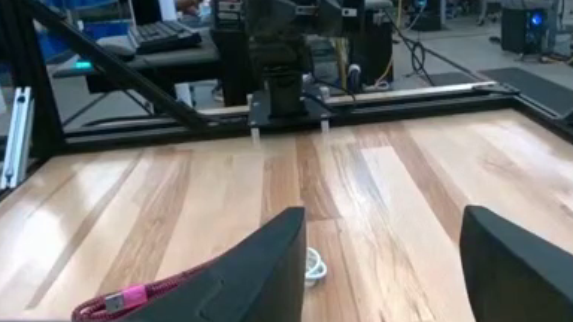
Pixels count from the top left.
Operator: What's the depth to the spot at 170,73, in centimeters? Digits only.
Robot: 124.3
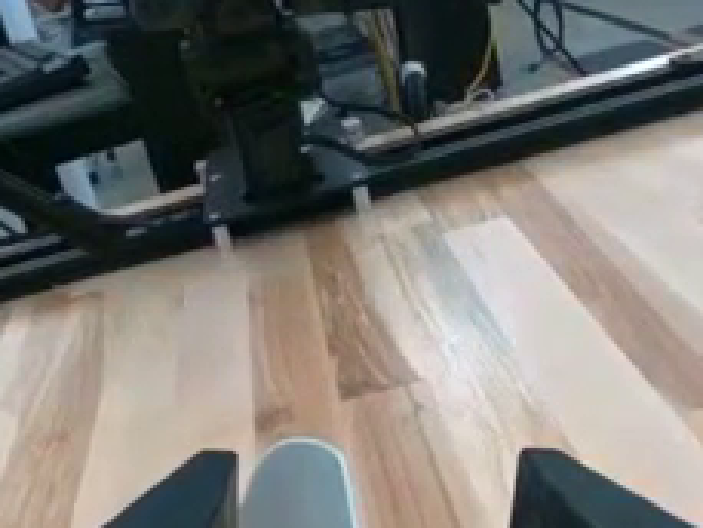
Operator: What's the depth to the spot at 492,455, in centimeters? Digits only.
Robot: 41.7
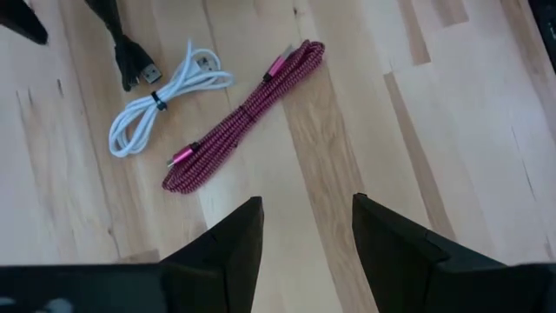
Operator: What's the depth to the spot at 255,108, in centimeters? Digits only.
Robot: 23.3
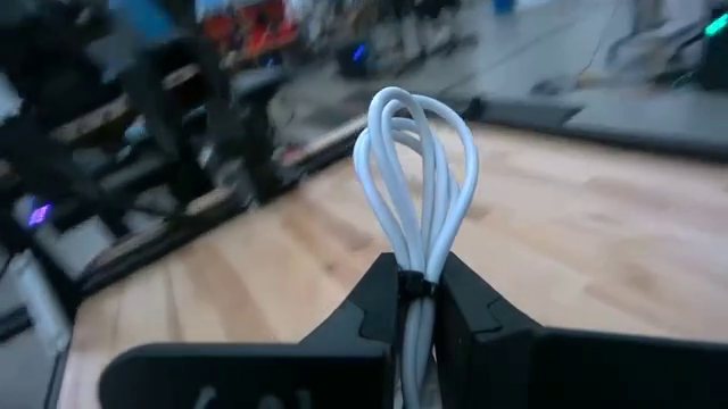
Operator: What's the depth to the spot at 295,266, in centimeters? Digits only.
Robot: 54.2
